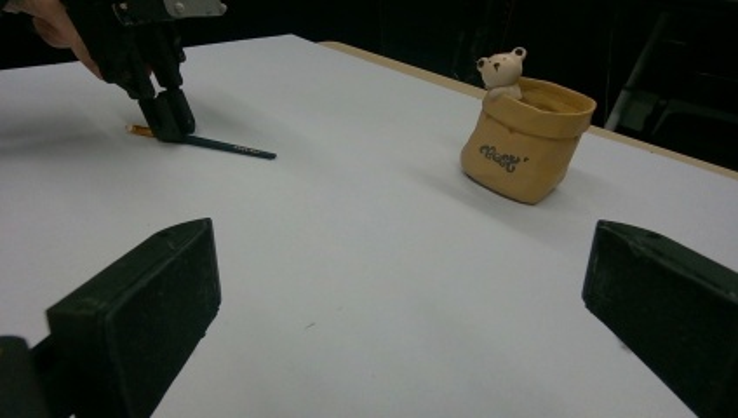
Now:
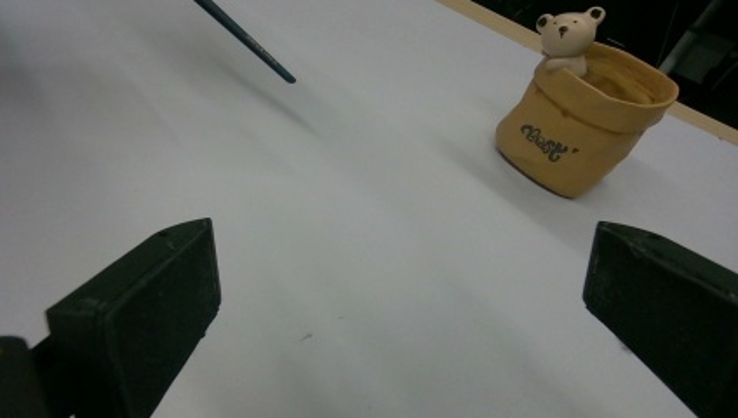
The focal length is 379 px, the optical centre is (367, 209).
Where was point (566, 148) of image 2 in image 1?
[518, 159]
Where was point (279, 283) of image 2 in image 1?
[282, 286]
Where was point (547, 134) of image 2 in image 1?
[501, 150]
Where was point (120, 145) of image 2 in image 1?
[133, 193]
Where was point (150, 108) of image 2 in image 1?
[158, 164]
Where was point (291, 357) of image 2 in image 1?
[298, 344]
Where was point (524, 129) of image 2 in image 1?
[482, 150]
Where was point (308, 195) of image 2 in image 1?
[303, 219]
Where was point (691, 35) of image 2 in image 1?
[627, 93]
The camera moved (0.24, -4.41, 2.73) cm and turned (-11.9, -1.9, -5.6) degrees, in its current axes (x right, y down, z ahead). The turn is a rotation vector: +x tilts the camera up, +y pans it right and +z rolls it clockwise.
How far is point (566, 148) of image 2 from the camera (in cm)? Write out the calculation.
Same point in image 1: (518, 159)
Lens distortion: small
With the camera's turn undone = (518, 159) rotated by (11.9, 1.9, 5.6) degrees = (549, 91)
Shift in y = 91 - 148 = -57 px
Pixels from centre = 91 - 209 = -118 px
Depth = (focal length · move down - pixels from centre · move ahead) / shift = (379 · (-4.41) - (-118) · 2.73) / (-57) = (-1671.39 - (-322.14)) / (-57) = -1349.25 / (-57) = 23.7 cm
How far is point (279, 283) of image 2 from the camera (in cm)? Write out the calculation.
Same point in image 1: (282, 286)
Lens distortion: small
With the camera's turn undone = (282, 286) rotated by (11.9, 1.9, 5.6) degrees = (293, 198)
Shift in y = 198 - 283 = -85 px
Pixels from centre = 198 - 209 = -11 px
Depth = (focal length · move down - pixels from centre · move ahead) / shift = (379 · (-4.41) - (-11) · 2.73) / (-85) = (-1671.39 - (-30.03)) / (-85) = -1641.36 / (-85) = 19.3 cm
